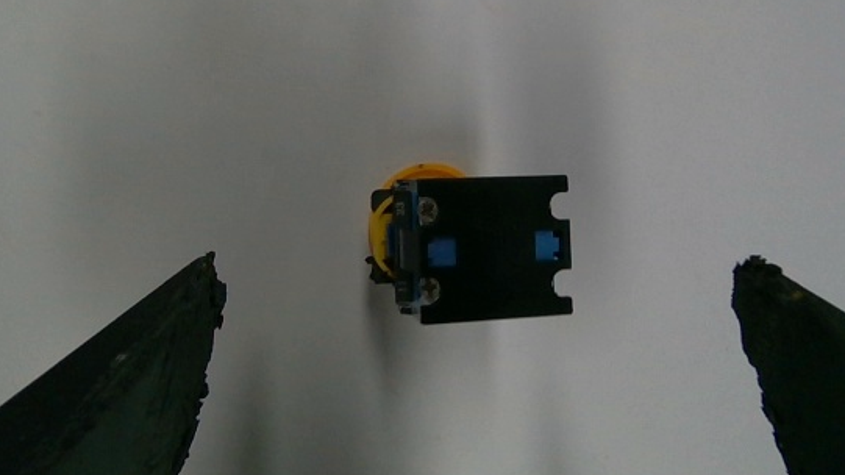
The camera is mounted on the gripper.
true width of the yellow button = 2.8 centimeters
